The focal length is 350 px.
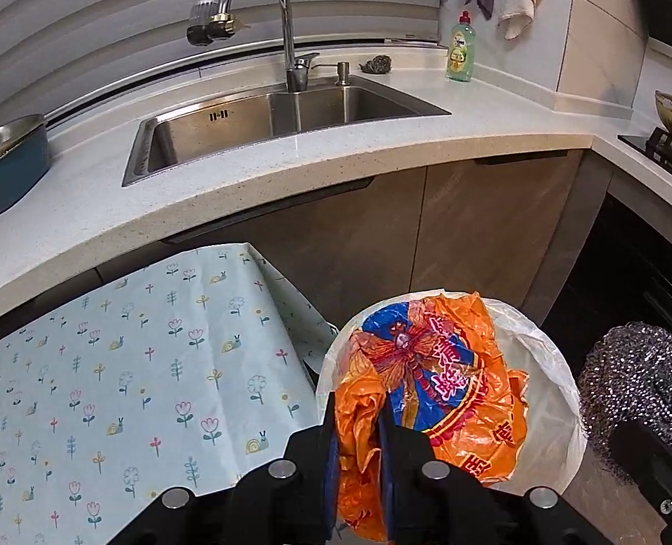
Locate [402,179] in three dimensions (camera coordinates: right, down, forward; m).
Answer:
(0.100, -0.145, 0.521)

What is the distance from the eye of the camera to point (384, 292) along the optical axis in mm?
684

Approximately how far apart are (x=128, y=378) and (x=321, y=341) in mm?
331

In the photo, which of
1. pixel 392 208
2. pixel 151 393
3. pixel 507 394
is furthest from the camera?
pixel 392 208

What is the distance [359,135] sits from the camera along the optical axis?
48.9cm

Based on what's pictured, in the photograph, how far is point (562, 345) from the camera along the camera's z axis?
3.088 feet

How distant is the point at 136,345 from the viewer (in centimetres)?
30.7

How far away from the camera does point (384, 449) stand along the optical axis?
0.085 m

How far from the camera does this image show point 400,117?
0.556 m

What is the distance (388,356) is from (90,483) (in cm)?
27.8

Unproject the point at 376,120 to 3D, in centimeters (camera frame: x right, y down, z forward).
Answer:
(6.3, -25.2, 53.9)

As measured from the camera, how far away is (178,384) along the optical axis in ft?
0.895

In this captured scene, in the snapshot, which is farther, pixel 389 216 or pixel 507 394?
pixel 389 216

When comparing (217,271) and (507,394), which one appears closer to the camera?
(507,394)

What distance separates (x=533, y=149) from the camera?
573mm

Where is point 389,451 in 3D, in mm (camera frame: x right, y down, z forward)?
(13, 46, 80)

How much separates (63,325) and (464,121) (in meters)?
0.691

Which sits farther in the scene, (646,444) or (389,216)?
(389,216)

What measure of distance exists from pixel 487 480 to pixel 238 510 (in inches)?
3.98

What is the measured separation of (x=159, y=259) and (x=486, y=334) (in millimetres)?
401

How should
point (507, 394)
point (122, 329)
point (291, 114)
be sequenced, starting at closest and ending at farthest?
point (507, 394) < point (122, 329) < point (291, 114)

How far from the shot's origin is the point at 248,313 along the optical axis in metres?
0.327
